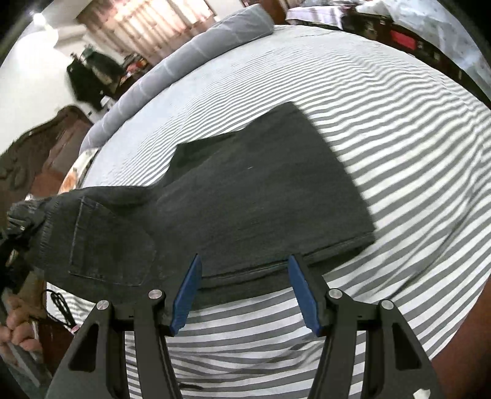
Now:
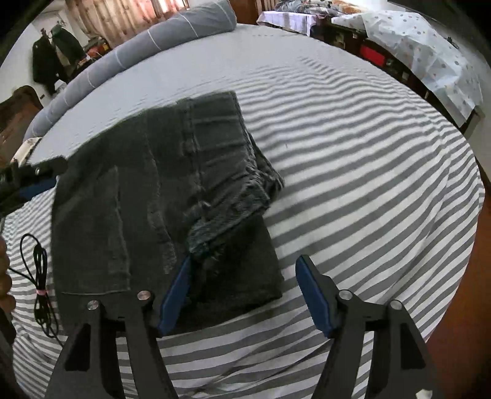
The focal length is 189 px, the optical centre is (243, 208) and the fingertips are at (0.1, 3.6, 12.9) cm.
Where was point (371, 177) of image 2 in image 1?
[424, 154]
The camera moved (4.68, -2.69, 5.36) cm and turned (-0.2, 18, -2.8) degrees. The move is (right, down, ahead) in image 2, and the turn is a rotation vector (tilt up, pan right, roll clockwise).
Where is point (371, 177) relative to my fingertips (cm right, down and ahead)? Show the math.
Match in image 1: (424, 154)
Lens distortion: too large to triangulate
Estimated depth ~ 15.1 cm
Right of the camera ~ 12.5 cm
Down from the camera ~ -3.0 cm
Offset = (right, down, depth) - fingertips = (12.5, -3.0, 15.1) - (0.1, 3.6, 12.9) = (12.4, -6.6, 2.2) cm
Is that point where the fingertips would close? no
